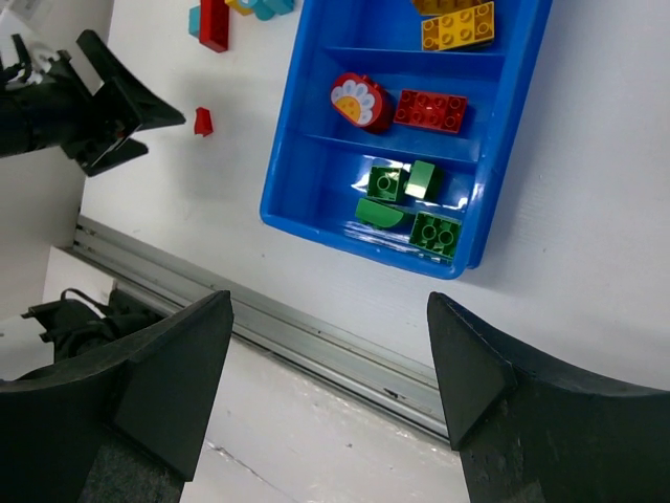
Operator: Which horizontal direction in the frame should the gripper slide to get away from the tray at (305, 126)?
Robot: right
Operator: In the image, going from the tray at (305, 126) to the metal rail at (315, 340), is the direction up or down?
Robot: down
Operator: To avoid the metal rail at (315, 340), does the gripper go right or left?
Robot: right
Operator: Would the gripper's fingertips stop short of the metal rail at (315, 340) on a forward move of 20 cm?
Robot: nope
